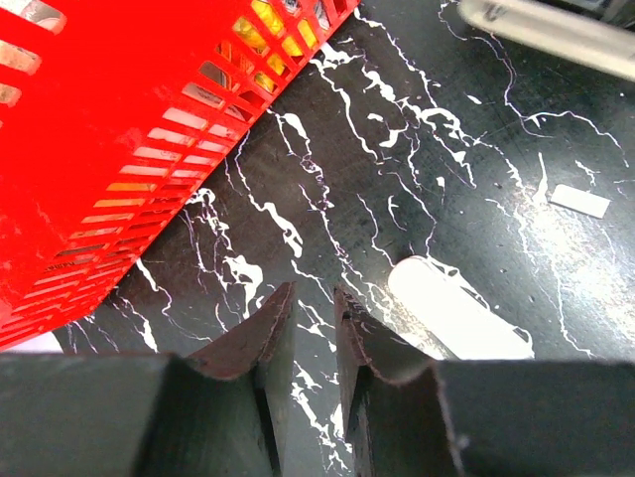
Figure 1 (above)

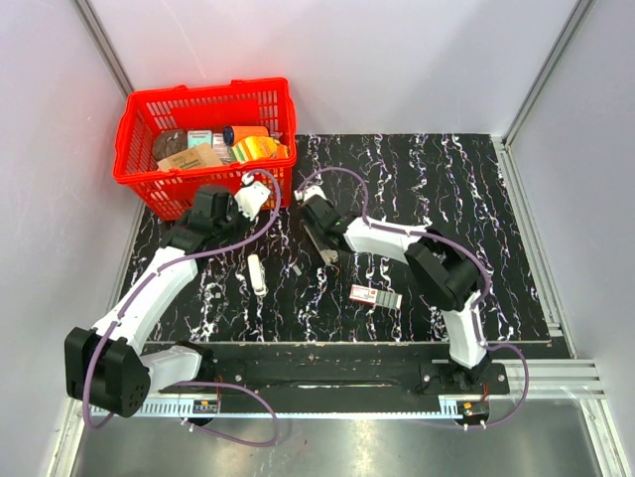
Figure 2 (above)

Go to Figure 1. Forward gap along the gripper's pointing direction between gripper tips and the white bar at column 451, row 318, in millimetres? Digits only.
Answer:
36
